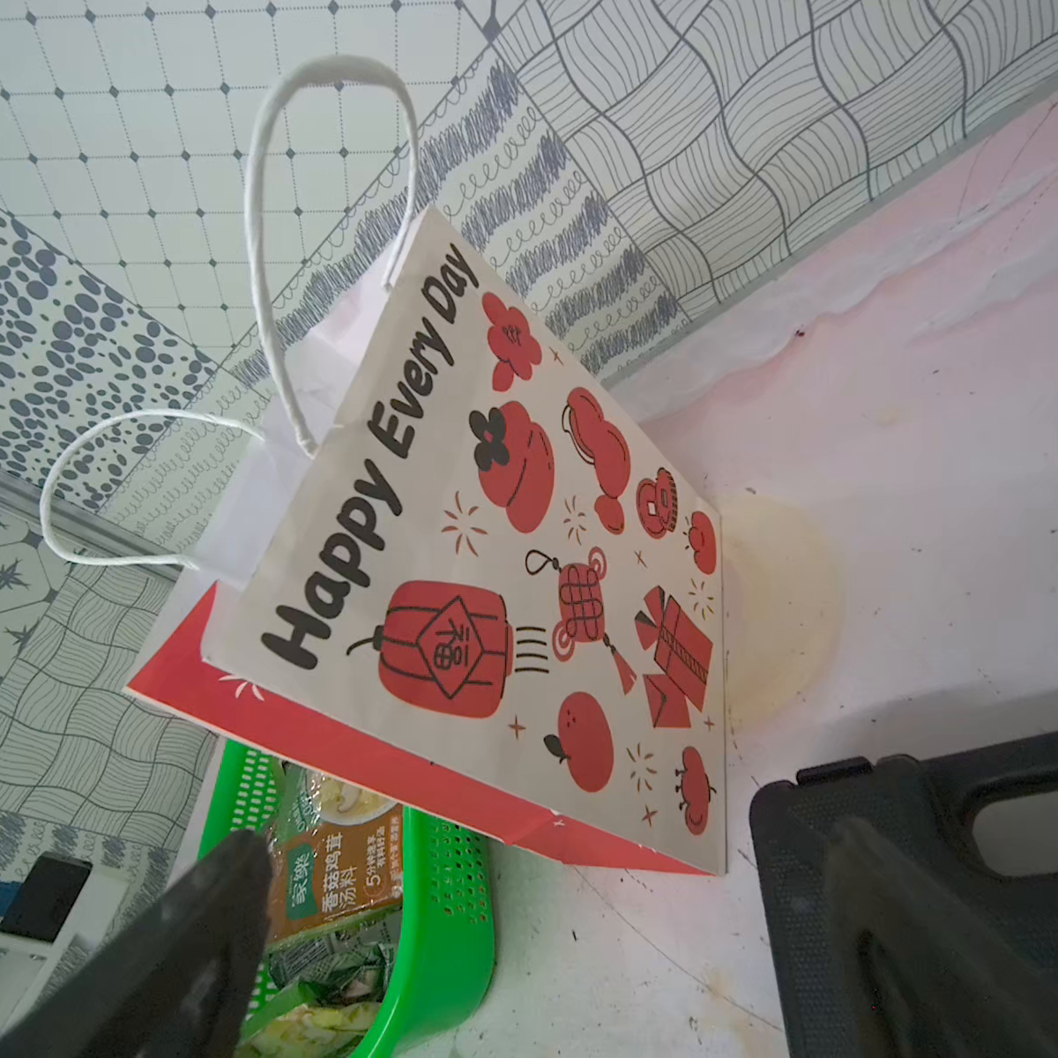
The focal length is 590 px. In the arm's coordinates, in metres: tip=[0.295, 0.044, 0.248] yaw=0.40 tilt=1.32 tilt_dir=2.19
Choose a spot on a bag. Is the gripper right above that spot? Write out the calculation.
Bag: pixel (478, 550)
Spot straight below the gripper: (948, 1026)
Offset right in the picture ≈ -0.066 m
Offset up in the picture ≈ 0.123 m
Picture right, in the arm's axes = (cos(yaw), sin(yaw)) = (cos(0.40), sin(0.40)) = (0.921, 0.389)
Picture up, in the arm's axes = (-sin(yaw), cos(yaw)) = (-0.389, 0.921)
Move = offset right · picture right + offset up · picture up = -0.066 · (0.921, 0.389) + 0.123 · (-0.389, 0.921) = (-0.109, 0.088) m
Target = tip + move = (0.295, 0.044) + (-0.109, 0.088) = (0.186, 0.132) m
Distance to move = √((-0.109)² + 0.088²) = 0.140 m
Lined up (within 0.02 m)? 0.140 ≥ 0.02, so no
